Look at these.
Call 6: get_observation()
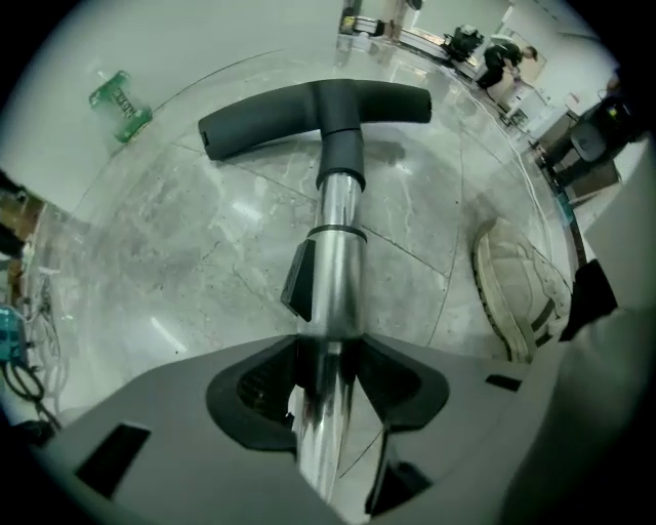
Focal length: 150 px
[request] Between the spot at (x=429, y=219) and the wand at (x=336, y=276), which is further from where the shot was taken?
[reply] The spot at (x=429, y=219).
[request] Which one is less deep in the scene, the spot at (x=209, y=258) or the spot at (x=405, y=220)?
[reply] The spot at (x=209, y=258) is nearer the lens.
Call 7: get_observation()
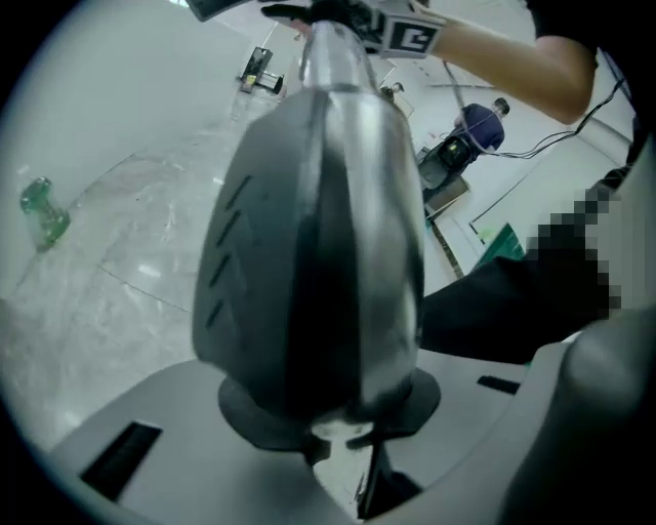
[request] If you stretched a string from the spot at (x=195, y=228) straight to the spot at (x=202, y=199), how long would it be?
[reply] Around 11.7 centimeters.
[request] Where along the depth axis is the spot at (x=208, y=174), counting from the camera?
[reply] 43.7 centimeters.
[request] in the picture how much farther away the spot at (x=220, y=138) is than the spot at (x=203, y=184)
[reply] 18.0 centimeters behind.
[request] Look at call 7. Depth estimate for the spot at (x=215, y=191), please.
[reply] Depth: 42.2 centimeters.
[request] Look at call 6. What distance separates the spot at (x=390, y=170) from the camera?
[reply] The spot at (x=390, y=170) sits about 15.1 centimeters away.
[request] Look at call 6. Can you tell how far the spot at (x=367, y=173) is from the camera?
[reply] I'd say 14.8 centimeters.
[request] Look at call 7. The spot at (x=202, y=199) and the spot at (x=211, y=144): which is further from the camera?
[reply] It's the spot at (x=211, y=144).
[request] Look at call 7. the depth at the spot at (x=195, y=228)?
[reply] Maybe 33.0 centimeters.
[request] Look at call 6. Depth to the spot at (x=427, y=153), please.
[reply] Approximately 16.6 centimeters.
